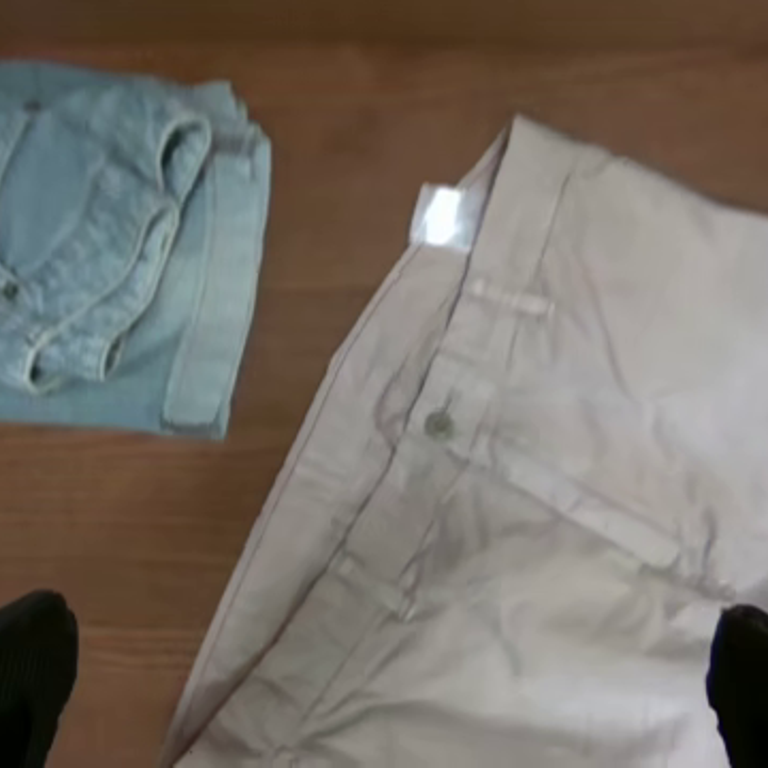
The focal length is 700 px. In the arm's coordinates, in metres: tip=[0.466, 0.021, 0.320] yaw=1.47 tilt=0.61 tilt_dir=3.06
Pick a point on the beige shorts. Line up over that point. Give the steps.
Beige shorts: at (662, 419)
Going straight down, the gripper lands at: (401, 526)
Gap right in the picture: about 0.158 m
Gap up in the picture: about 0.064 m
Picture right, in the arm's axes = (cos(yaw), sin(yaw)) = (cos(1.47), sin(1.47)) = (0.101, 0.995)
Picture up, in the arm's axes = (-sin(yaw), cos(yaw)) = (-0.995, 0.101)
Move = gap right * picture right + gap up * picture up = 0.158 * (0.101, 0.995) + 0.064 * (-0.995, 0.101) = (-0.048, 0.164) m
New position = tip + move = (0.466, 0.021) + (-0.048, 0.164) = (0.418, 0.185) m
Distance to move = sqrt((-0.048)^2 + 0.164^2) = 0.171 m
Lined up to begin with (within 0.02 m)? 0.171 >= 0.02, so no
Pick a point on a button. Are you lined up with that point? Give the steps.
Button: at (440, 425)
Going straight down, the gripper lands at: (401, 526)
Gap right in the picture: about 0.024 m
Gap up in the picture: about 0.060 m
Picture right, in the arm's axes = (cos(yaw), sin(yaw)) = (cos(1.47), sin(1.47)) = (0.101, 0.995)
Picture up, in the arm's axes = (-sin(yaw), cos(yaw)) = (-0.995, 0.101)
Move = gap right * picture right + gap up * picture up = 0.024 * (0.101, 0.995) + 0.060 * (-0.995, 0.101) = (-0.057, 0.030) m
New position = tip + move = (0.466, 0.021) + (-0.057, 0.030) = (0.409, 0.051) m
Distance to move = sqrt((-0.057)^2 + 0.030^2) = 0.064 m
Lined up (within 0.02 m)? 0.064 >= 0.02, so no
